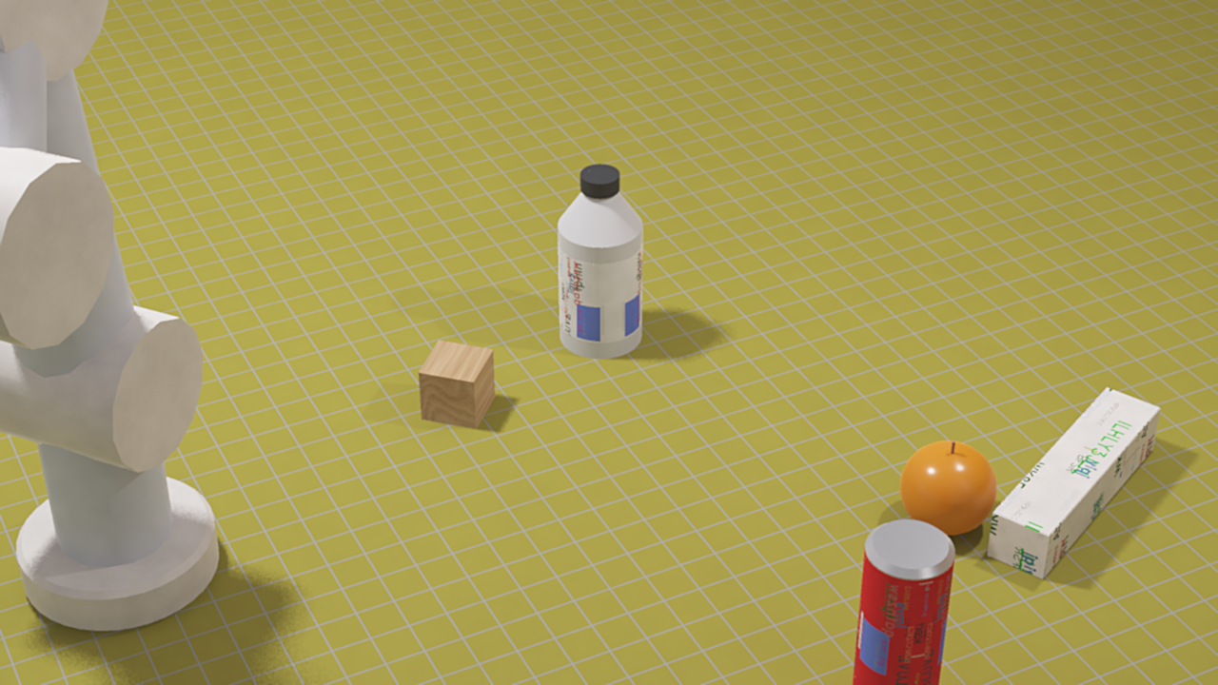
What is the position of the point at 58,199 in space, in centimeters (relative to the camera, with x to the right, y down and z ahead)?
(-28.0, -7.3, 105.2)

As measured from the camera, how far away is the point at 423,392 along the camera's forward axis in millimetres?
1527

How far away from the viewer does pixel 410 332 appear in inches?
64.42

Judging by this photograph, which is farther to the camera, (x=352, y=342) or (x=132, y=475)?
(x=352, y=342)

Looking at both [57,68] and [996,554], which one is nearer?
[57,68]

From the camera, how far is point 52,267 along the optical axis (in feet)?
3.480

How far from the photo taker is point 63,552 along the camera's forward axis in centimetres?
136.5

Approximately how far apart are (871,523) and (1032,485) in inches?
4.51

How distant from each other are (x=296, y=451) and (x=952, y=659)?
1.642 ft

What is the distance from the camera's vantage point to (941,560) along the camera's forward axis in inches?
47.55

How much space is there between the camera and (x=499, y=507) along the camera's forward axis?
57.41 inches

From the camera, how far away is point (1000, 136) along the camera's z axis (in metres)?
1.893

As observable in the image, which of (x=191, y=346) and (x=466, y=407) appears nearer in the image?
(x=191, y=346)

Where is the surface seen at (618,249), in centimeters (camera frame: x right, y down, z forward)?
(0.8, -7.0, 155.2)

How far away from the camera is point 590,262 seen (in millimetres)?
1556

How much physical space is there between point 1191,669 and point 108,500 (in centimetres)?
70.3

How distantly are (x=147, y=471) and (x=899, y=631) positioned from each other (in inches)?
19.33
